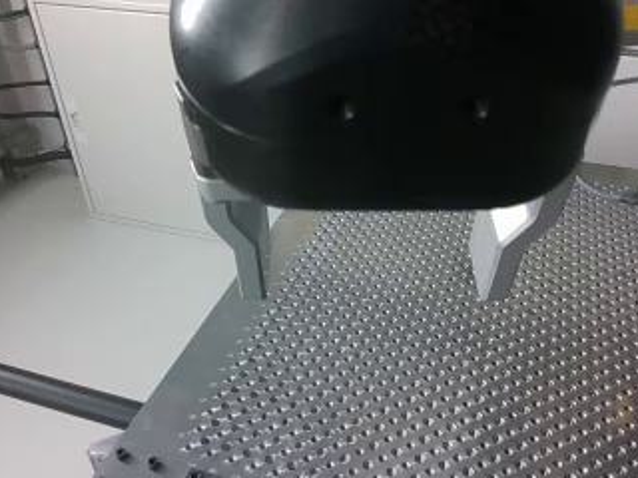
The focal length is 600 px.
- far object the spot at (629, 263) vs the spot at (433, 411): the spot at (629, 263)
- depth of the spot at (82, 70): 1.76 meters
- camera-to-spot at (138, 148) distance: 1.84 meters
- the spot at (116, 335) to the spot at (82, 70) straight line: 0.76 meters
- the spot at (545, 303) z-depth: 0.66 meters
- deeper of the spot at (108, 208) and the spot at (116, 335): the spot at (108, 208)
